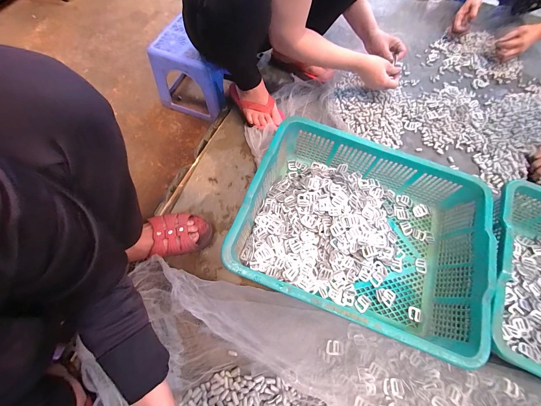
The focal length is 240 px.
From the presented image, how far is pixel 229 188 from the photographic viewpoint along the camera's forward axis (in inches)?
23.96

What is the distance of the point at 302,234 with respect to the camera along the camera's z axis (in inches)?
20.50

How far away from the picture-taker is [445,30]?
0.946 meters

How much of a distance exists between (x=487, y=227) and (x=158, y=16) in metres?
1.485

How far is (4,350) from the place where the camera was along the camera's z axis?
172mm

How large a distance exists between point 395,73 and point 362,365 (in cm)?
69.6

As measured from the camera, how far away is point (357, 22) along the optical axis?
0.692 metres

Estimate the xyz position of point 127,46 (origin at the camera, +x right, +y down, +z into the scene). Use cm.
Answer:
(-62.7, -68.6, 104.2)

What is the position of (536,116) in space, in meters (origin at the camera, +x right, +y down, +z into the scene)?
(0.846, -0.274, 0.757)

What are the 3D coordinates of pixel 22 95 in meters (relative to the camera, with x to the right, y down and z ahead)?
(-0.191, -0.083, 0.184)

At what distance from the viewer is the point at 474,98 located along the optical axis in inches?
31.74

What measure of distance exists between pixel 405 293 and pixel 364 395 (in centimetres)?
22.5

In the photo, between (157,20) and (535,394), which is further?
(157,20)

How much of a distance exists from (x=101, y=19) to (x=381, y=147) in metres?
1.387

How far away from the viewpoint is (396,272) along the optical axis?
547 millimetres

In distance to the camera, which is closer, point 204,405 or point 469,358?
point 469,358

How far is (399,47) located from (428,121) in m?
0.233

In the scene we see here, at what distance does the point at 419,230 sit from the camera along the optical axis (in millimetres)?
589

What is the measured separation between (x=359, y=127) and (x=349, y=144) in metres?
0.176

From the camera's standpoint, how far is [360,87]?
2.386ft

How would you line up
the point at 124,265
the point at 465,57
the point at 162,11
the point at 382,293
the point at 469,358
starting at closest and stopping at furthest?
the point at 124,265 → the point at 469,358 → the point at 382,293 → the point at 465,57 → the point at 162,11

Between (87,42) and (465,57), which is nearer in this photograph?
(465,57)

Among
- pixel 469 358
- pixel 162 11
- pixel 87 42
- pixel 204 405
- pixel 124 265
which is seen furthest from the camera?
pixel 162 11
